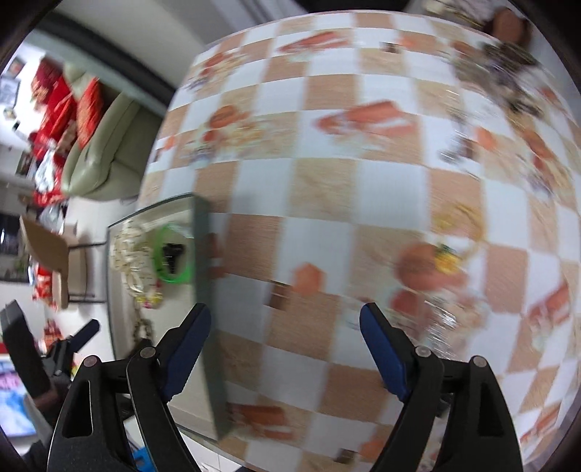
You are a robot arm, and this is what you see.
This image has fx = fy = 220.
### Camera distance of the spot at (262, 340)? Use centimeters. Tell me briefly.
The spot at (262, 340) sits 21.5 centimeters from the camera.

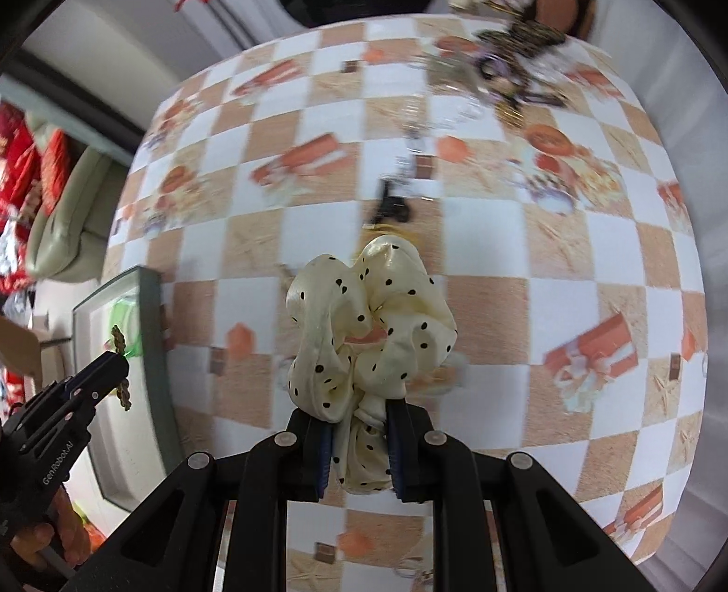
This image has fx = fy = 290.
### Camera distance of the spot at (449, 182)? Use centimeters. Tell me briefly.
The spot at (449, 182) sits 21.7 centimeters from the camera.

